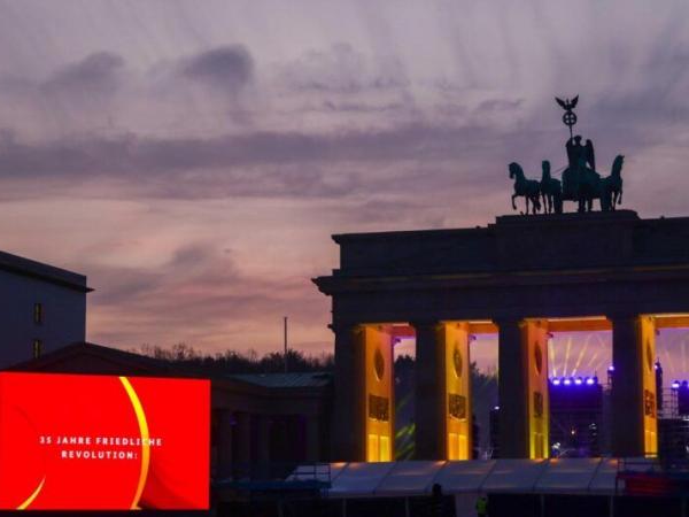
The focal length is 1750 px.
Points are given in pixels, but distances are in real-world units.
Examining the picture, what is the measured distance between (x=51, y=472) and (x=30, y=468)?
935 mm

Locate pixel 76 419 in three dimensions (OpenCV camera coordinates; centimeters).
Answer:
(-1169, 703, 7645)

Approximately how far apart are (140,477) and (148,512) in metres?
1.63

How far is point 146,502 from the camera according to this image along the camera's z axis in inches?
3031

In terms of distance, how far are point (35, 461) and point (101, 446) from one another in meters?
2.98

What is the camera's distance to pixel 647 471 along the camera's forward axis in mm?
78912

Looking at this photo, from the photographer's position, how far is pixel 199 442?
79920 mm

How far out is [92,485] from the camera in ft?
249

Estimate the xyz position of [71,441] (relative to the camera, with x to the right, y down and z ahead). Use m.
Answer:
(-11.83, 7.94, 76.08)

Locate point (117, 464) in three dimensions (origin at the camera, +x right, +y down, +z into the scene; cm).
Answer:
(-989, 899, 7650)

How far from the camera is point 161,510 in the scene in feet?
254

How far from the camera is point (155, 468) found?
7812cm

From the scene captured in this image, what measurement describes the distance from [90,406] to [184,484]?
5850 mm

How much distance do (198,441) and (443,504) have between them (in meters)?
13.4

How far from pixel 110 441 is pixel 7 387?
506cm

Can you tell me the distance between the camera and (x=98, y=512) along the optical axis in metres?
75.3

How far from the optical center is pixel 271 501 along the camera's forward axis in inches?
3109

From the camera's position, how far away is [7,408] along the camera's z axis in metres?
75.8
